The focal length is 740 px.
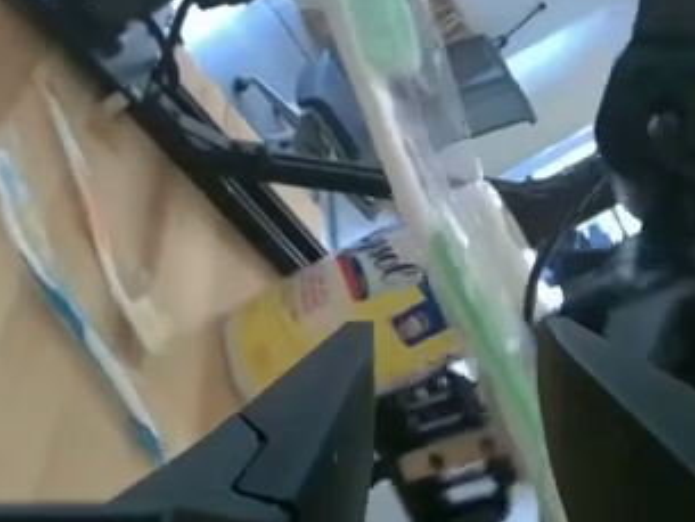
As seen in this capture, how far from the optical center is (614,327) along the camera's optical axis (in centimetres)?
19.8

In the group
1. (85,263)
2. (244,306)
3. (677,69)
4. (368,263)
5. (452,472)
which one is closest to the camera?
(452,472)

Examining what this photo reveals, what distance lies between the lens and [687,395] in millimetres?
77

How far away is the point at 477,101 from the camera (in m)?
2.898

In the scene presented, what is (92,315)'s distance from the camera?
419 mm

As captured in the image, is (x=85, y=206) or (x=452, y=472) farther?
(x=85, y=206)

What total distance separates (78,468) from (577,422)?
0.322m

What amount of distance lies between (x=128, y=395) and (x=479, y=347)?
0.292 m

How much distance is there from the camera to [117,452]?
390 mm

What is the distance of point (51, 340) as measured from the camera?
1.254 ft

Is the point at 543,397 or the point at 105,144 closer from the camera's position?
the point at 543,397

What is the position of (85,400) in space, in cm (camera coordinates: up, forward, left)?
(-6.9, 38.5, 13.1)

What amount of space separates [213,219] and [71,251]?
18.5cm

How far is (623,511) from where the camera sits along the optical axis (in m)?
0.078

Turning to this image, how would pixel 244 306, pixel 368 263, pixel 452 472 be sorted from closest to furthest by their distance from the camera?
pixel 452 472
pixel 368 263
pixel 244 306

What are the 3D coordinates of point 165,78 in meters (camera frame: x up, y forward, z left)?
(0.141, 0.570, 0.140)

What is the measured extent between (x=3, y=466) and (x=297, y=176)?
1.129 feet

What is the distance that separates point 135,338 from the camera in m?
0.446

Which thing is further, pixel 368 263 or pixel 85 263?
pixel 368 263

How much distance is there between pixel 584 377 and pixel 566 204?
59.5 cm

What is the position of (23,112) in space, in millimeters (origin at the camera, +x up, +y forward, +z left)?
(89, 448, 193)

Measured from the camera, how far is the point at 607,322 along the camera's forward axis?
0.673 feet

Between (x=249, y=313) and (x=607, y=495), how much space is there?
46.0 centimetres
